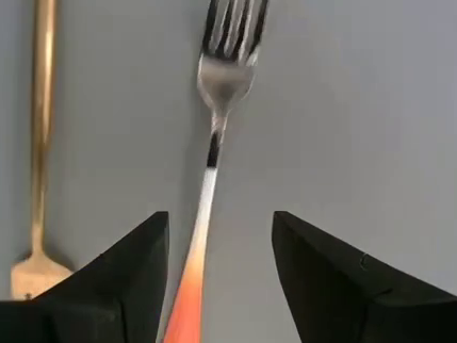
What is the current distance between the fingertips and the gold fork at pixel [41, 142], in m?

0.082 meters

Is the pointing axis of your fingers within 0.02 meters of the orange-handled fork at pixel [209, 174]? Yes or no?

Yes

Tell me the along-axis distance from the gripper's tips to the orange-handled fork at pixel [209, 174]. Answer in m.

0.035 meters

